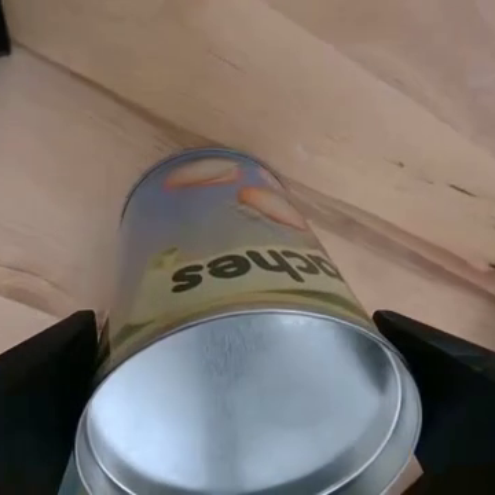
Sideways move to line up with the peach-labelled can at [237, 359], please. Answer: Roughly 0.3 cm left.
